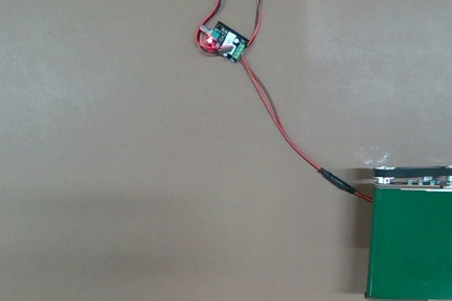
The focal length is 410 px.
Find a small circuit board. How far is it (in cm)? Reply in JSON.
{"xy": [229, 40], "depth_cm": 53.9}
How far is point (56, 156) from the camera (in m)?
0.596
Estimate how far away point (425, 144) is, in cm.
56.7
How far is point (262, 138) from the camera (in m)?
0.577
